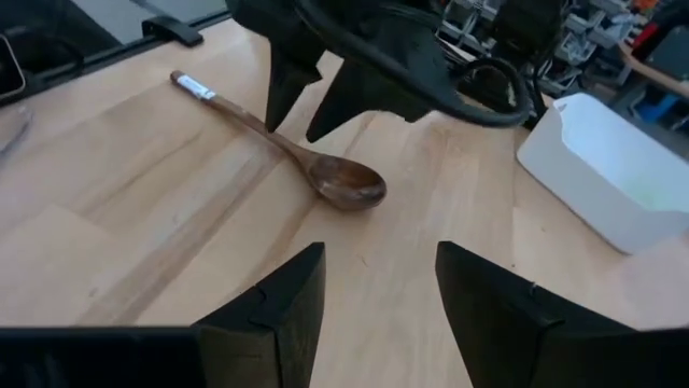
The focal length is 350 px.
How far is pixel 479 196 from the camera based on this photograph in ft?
1.249

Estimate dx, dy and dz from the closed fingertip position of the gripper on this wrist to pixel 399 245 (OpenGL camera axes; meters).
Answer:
(0.034, -0.023, -0.187)

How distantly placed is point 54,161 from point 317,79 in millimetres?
192

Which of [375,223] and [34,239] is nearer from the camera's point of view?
[34,239]

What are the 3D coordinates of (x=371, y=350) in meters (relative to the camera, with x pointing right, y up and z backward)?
(0.016, -0.102, -0.228)

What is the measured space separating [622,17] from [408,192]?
1970mm

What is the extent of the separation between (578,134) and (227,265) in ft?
1.650

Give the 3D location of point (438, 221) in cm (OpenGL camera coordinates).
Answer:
(8.7, -2.4, -33.2)

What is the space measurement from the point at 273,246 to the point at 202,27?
0.314 meters

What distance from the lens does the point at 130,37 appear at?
36.0cm

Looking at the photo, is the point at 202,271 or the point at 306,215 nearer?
the point at 202,271

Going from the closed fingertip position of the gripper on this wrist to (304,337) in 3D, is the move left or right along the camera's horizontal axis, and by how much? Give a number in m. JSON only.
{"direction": "left", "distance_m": 0.020}

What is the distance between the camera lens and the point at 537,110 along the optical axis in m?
0.539

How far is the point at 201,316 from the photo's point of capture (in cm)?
20.7

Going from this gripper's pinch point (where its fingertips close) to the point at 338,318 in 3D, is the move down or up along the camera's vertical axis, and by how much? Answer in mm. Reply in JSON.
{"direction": "down", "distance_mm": 64}

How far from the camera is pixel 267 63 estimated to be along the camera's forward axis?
16.28 inches

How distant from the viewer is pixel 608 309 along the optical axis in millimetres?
332

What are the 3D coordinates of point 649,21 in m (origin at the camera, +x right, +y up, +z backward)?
(1.502, 0.868, -1.712)

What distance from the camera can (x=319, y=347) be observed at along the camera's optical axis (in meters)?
0.218

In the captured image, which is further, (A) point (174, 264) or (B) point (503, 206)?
(B) point (503, 206)

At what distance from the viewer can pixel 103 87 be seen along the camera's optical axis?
30.0 cm

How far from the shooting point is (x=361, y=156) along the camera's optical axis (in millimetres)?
356

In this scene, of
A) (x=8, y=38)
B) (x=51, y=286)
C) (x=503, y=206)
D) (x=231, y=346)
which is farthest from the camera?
(x=503, y=206)

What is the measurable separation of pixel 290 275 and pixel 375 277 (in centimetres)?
19.6

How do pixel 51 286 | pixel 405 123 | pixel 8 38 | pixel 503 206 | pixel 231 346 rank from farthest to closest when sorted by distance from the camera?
pixel 405 123
pixel 503 206
pixel 8 38
pixel 51 286
pixel 231 346

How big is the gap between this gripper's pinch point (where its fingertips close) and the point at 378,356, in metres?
0.147

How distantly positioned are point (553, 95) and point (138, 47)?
2.167m
